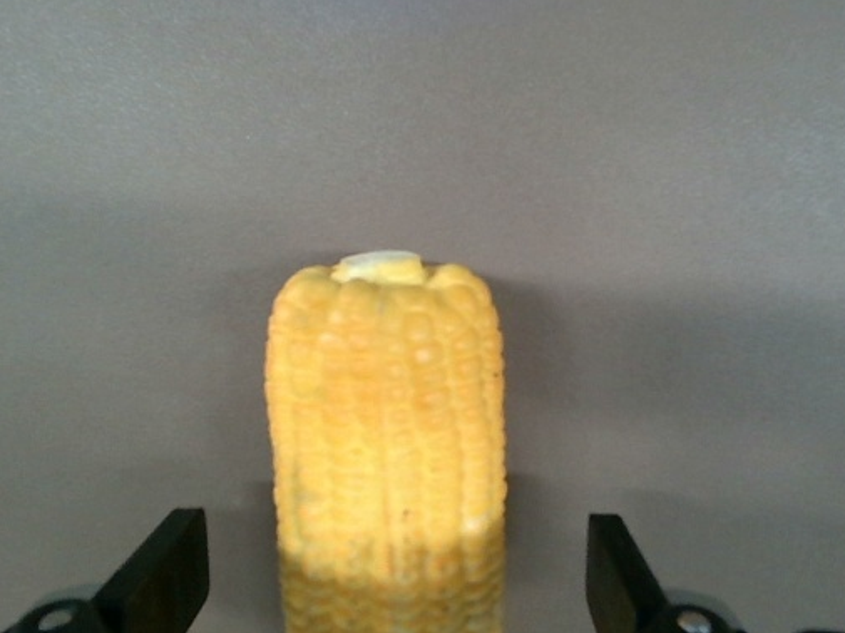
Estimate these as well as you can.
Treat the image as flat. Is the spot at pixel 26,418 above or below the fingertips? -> above
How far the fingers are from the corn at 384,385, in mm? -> 58
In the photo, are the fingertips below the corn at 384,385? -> yes
